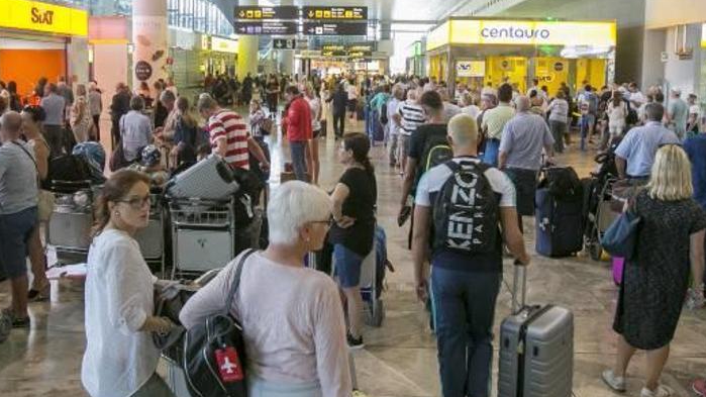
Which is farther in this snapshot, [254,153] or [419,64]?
[419,64]

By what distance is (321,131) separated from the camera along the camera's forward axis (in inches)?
830

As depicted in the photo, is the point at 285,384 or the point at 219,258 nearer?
the point at 285,384

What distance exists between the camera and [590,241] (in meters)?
8.90

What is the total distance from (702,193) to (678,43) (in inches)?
568

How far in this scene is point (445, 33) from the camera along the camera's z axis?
22163 millimetres

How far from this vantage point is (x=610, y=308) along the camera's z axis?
6.93 metres

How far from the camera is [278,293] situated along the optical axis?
247 cm

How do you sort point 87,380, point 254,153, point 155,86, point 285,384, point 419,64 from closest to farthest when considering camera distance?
point 285,384, point 87,380, point 254,153, point 155,86, point 419,64

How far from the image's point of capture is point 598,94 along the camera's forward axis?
73.1 feet

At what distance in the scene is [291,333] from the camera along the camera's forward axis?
2.48 metres

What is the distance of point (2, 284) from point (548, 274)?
16.7ft

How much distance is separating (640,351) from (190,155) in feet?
17.8

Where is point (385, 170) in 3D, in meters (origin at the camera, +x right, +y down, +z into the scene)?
(0.62, -0.54, 15.98)

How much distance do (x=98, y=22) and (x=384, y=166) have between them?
11.2 m

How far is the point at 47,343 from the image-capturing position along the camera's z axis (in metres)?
5.84

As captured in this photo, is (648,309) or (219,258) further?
(219,258)

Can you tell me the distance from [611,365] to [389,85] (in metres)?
22.7

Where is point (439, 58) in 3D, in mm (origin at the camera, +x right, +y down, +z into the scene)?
(2714, -4393, 26014)

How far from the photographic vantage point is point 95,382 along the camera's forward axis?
3021mm

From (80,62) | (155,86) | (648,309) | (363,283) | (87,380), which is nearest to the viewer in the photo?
(87,380)

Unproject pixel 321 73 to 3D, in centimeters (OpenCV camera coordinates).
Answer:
(-253, -1009, 6671)

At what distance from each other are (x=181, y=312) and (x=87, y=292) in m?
0.55
